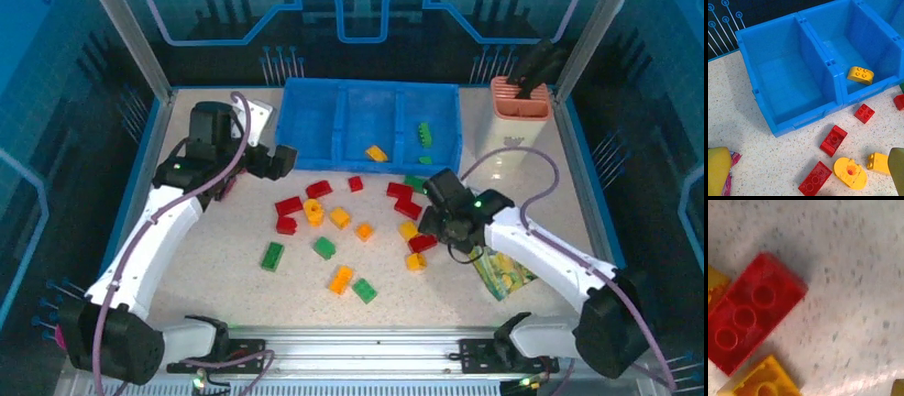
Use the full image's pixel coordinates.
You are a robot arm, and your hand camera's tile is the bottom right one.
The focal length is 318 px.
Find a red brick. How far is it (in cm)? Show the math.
Pixel: (748, 312)
Edge pixels: (725, 293), (770, 332)
Apparent size = √((770 − 725)² + (332 − 293)²) = 60 px
Actual size ≈ 3.2 cm
Distance from the camera = focal length × actual size / apparent size = 318 × 3.2 / 60 = 17.0 cm
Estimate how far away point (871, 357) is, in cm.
17.8
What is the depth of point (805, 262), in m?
0.178
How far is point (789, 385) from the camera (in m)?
0.183
